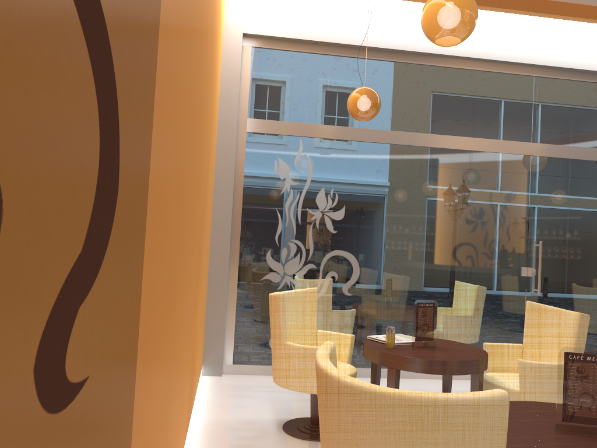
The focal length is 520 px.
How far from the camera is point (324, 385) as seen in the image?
5.28ft

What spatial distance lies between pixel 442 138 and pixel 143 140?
4.96 m

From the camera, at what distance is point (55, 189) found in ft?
1.93

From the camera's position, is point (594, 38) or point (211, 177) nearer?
point (211, 177)

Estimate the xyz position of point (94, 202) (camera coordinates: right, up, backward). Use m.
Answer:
(-0.30, 0.03, -0.76)

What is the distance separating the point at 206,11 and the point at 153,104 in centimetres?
179

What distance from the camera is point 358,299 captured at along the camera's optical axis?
548 centimetres

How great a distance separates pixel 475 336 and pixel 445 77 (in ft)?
9.35

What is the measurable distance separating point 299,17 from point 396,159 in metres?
1.81

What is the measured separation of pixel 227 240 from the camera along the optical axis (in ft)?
17.2

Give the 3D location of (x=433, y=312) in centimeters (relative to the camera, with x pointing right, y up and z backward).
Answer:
(98, -65, -377)

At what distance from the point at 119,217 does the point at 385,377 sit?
4.99 metres

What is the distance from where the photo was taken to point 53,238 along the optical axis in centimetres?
59

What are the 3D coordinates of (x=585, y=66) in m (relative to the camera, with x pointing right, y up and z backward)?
(3.23, 1.77, -5.81)

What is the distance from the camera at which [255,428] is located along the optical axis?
3792 millimetres

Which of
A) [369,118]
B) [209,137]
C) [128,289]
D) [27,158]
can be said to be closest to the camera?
[27,158]

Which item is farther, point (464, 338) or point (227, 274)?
point (464, 338)

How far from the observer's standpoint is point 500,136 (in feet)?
18.9

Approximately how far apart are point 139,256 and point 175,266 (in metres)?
0.80

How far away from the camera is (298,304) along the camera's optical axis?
4.17 m

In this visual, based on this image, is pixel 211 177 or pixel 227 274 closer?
pixel 211 177

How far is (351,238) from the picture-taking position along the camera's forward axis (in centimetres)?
549

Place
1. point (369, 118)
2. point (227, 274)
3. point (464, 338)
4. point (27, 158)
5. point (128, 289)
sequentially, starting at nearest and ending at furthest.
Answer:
point (27, 158)
point (128, 289)
point (369, 118)
point (227, 274)
point (464, 338)
